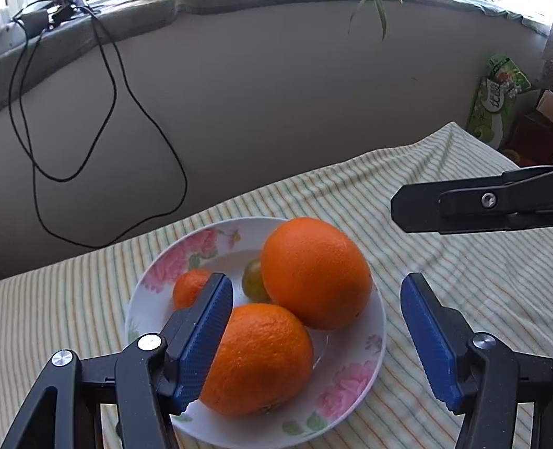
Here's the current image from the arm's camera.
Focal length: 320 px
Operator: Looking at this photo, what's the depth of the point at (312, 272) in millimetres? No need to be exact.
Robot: Approximately 179 millimetres
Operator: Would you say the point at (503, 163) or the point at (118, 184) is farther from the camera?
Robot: The point at (118, 184)
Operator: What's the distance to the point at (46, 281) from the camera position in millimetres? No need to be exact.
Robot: Approximately 258 millimetres
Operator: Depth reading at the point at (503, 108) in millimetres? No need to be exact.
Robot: Approximately 625 millimetres
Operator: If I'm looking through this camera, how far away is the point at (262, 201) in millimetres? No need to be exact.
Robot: Approximately 328 millimetres
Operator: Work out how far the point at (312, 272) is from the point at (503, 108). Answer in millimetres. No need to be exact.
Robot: Approximately 773 millimetres
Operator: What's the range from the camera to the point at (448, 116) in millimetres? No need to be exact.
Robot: Approximately 696 millimetres
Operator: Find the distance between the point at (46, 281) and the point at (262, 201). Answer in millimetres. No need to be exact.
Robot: Approximately 243 millimetres
